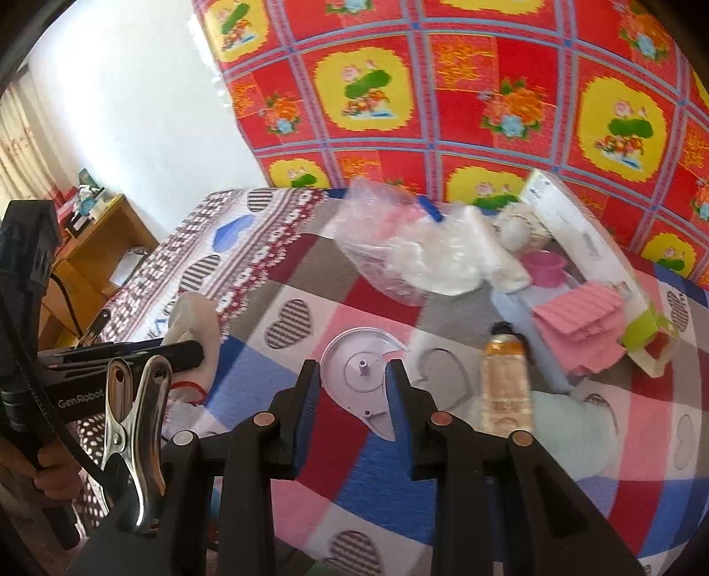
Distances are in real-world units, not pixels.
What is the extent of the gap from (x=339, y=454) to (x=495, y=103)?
13.67 inches

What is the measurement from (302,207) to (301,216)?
0.075 ft

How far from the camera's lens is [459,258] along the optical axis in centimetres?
23.6

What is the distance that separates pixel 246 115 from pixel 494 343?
0.433 meters

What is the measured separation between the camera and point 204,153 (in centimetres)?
44.3

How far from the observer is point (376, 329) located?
134mm

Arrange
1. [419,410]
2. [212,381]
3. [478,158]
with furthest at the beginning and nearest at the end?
[478,158]
[212,381]
[419,410]

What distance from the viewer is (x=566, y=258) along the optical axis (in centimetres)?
21.1

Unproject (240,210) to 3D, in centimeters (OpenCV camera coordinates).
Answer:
(-20.0, -15.2, 43.0)

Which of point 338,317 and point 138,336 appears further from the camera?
point 138,336

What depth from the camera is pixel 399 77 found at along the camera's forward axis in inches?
8.48

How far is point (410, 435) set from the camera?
0.237 feet

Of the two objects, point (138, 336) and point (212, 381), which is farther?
point (138, 336)

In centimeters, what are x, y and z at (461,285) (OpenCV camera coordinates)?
(9.5, -1.1, 23.2)

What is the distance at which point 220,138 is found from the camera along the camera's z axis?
0.393 meters

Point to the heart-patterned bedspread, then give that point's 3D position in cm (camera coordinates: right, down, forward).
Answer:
(283,284), at (-8.0, -1.5, 29.7)

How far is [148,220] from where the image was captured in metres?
0.934

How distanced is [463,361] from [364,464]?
111 mm
